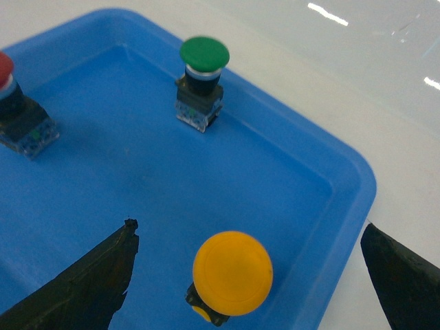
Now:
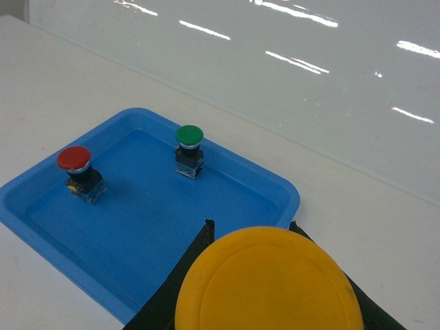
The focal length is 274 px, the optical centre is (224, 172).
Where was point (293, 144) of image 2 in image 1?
[352, 94]
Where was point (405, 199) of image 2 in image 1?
out of view
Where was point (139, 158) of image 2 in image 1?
[120, 90]
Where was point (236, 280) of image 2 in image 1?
moved
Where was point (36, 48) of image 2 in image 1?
out of view
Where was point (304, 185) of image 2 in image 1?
[369, 160]
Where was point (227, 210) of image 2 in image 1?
[255, 188]
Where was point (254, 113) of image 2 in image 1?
[298, 41]
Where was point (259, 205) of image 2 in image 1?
[304, 186]
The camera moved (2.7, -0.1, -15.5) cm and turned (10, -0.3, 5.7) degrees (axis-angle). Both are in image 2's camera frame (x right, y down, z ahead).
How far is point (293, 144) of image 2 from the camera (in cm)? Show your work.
In image 1: (352, 94)
Lens distortion: small
With the camera's turn undone = (352, 94) rotated by (-10, 0.3, -5.7) degrees = (343, 132)
Shift in x = 343 − 293 = 50 px
Pixels from centre = 343 − 224 = 119 px
Depth = (focal length × move right − pixels from centre × move ahead) ÷ shift = (274 × 2.7 − 119 × (-15.5)) ÷ 50 = (739.8 − (-1844.5)) ÷ 50 = 2584.3 ÷ 50 = 51.7 cm
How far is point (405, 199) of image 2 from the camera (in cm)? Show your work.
In image 1: out of view, so can't triangulate
Depth ≈ 44.5 cm
